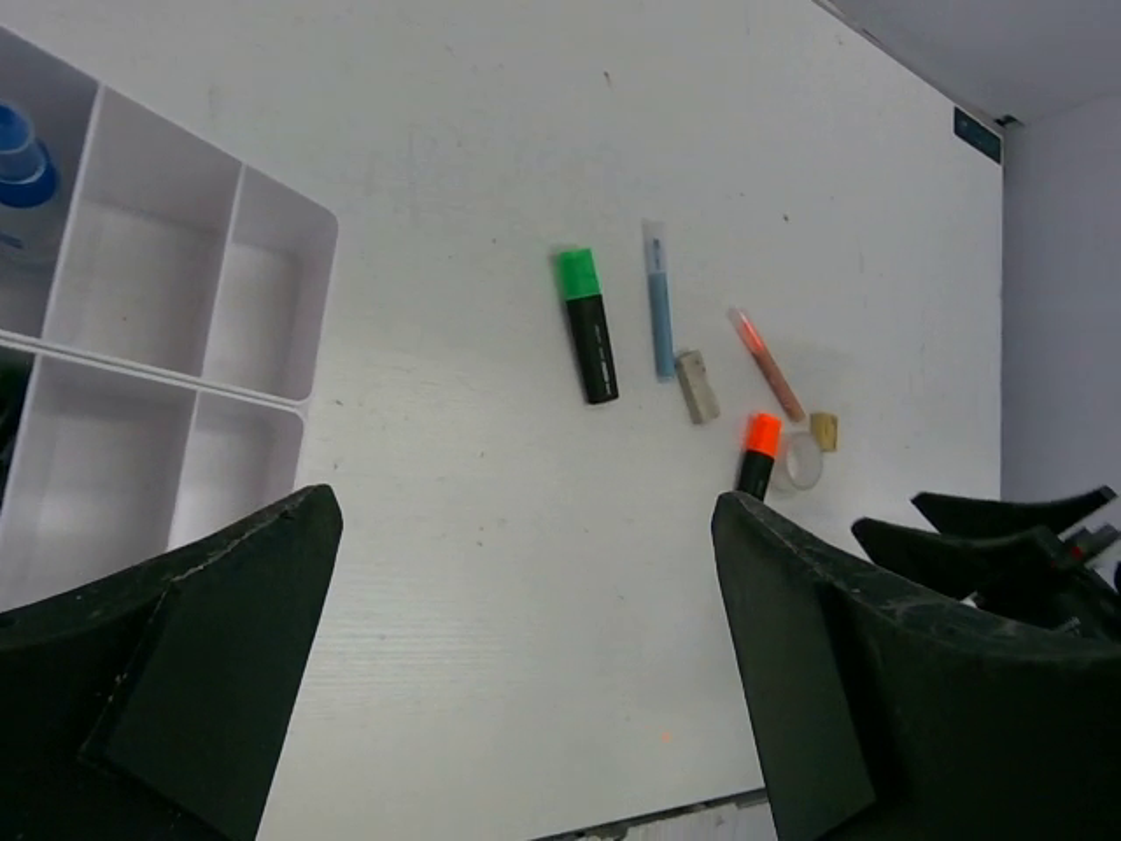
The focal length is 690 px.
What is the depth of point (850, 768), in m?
0.083
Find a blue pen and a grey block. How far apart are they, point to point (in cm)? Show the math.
Blue pen: pixel (661, 303), depth: about 51.0 cm
Grey block: pixel (699, 388), depth: about 52.3 cm
Gap in the image plane: about 6.9 cm
Depth gap = 52.3 - 51.0 = 1.3 cm
Straight-line distance = sqrt(gap in the image plane^2 + depth gap^2) = sqrt(6.9^2 + 1.3^2) = 7.0 cm
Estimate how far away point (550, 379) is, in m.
0.464
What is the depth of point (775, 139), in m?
0.595
